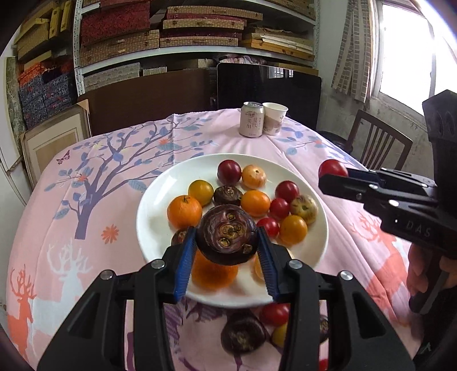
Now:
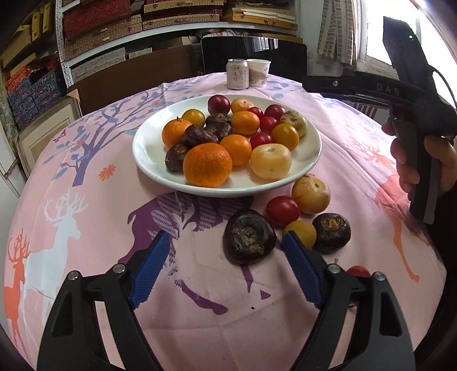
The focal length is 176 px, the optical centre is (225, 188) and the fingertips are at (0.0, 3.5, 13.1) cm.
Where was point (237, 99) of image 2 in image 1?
[249, 167]
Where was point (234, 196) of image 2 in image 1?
[233, 307]
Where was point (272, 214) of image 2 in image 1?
[266, 317]
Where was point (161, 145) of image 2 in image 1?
[166, 220]
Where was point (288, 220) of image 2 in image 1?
[279, 323]
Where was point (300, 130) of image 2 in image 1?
[310, 220]
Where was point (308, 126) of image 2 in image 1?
[318, 211]
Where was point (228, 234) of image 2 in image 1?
[226, 334]
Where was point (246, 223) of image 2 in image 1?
[242, 328]
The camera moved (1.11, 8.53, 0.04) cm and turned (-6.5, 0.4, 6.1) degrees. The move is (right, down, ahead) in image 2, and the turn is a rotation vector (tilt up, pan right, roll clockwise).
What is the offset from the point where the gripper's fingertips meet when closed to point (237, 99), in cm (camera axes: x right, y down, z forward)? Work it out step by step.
Match in image 1: (249, 167)
Lens distortion: too large to triangulate
Estimated depth ≈ 27.9 cm
Right of the camera ≈ 2.0 cm
Down from the camera ≈ -15.4 cm
From the fingertips = (right, down, depth) - fingertips = (2.0, -15.4, 27.9) - (0.0, 3.5, 13.1) = (2.0, -18.9, 14.8) cm
Between the fingers? no
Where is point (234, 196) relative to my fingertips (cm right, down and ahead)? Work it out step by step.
Match in image 1: (233, 307)
Lens distortion: too large to triangulate
Estimated depth ≈ 15.2 cm
Right of the camera = (x - centre x) * depth / focal length = (234 - 225) * 15.2 / 176 = 0.8 cm
Down from the camera = (y - centre y) * depth / focal length = (196 - 188) * 15.2 / 176 = 0.7 cm
From the fingertips = (right, down, depth) - fingertips = (0.8, 0.7, 15.2) - (0.0, 3.5, 13.1) = (0.8, -2.8, 2.1) cm
Between the fingers? no
